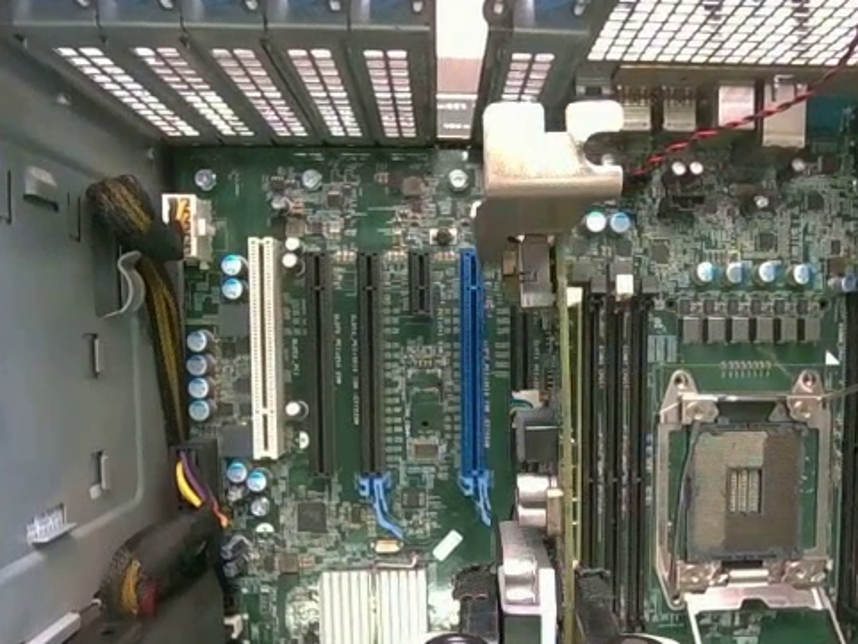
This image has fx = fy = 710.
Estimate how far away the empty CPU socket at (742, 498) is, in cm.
29.8
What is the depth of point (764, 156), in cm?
27.8
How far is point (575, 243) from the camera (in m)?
0.287
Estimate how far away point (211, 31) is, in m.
0.174
